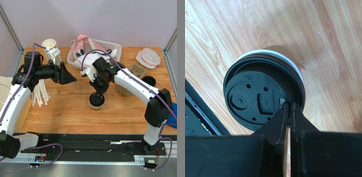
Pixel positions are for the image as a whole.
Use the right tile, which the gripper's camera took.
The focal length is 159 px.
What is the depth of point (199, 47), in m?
0.27
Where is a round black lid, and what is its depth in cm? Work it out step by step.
Location: (263, 95)
Opposite edges: (226, 104), (296, 73)
Span in the image = √((296 − 226)² + (104 − 73)²) = 77 px
Real span ≈ 7.9 cm
Depth = focal length × real span / span in the image = 159 × 7.9 / 77 = 16.3 cm
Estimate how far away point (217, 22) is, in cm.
24.5
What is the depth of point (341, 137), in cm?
3.4
